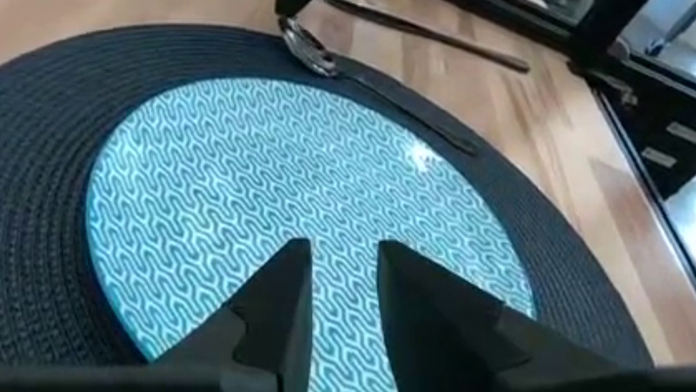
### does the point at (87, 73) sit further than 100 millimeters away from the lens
yep

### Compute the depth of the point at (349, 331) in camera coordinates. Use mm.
228 millimeters, roughly.

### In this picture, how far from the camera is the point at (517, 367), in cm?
Roughly 6.2 centimeters.

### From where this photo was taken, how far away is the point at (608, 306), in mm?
Roughly 336 millimeters from the viewpoint.

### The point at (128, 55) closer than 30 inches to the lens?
yep

